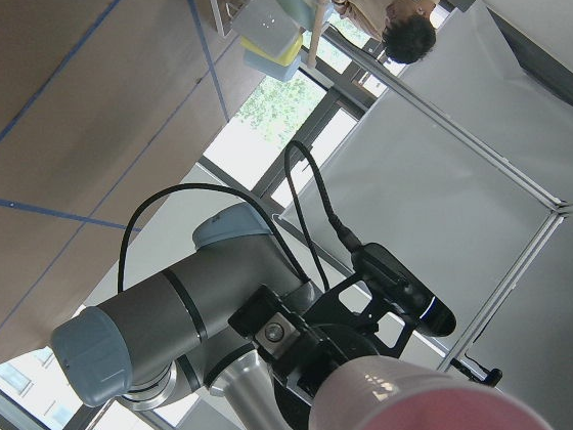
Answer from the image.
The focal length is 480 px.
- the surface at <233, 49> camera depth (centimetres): 102.1
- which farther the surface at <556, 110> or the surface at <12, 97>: surface at <556, 110>
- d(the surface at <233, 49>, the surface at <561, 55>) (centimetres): 256.6
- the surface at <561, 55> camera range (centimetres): 282.5
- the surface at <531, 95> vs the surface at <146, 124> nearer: surface at <146, 124>
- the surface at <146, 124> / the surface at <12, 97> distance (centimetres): 36.7
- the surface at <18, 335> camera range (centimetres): 103.2
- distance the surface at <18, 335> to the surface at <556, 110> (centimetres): 309.5
